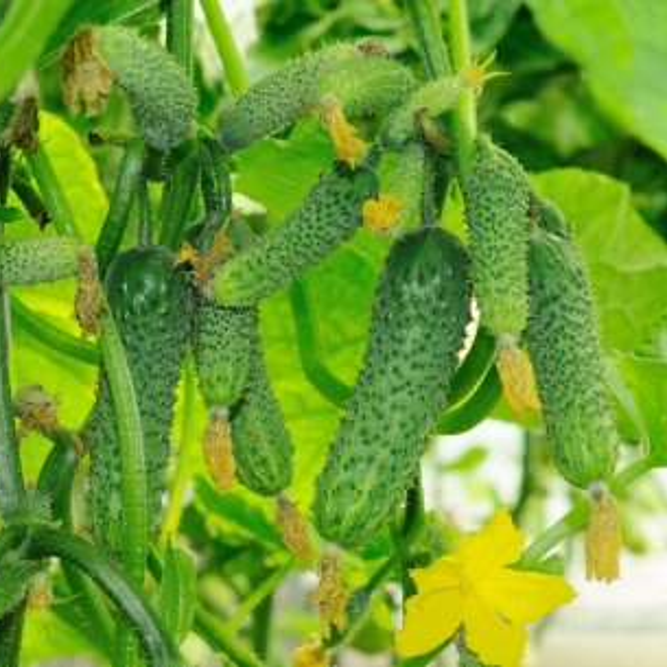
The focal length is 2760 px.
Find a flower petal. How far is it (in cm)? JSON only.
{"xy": [523, 593], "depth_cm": 84.2}
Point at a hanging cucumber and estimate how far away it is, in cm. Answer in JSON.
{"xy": [576, 390], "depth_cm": 77.5}
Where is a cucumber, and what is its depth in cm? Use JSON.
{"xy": [396, 385], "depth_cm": 77.2}
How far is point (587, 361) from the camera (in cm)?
77.6
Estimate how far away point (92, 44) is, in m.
0.748
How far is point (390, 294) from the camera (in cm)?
78.8
